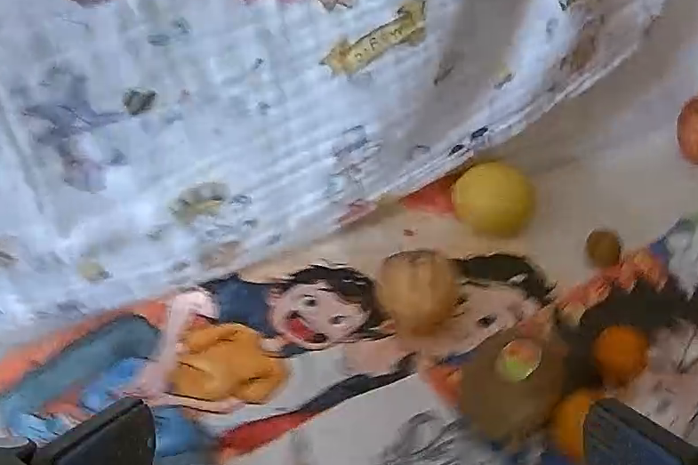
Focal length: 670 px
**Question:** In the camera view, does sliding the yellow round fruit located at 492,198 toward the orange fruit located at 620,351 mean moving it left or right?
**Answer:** Right

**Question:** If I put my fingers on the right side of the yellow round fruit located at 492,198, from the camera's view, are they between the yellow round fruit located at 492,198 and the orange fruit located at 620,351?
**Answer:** Yes

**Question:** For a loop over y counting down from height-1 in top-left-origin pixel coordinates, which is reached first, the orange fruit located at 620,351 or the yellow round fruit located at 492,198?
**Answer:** The orange fruit

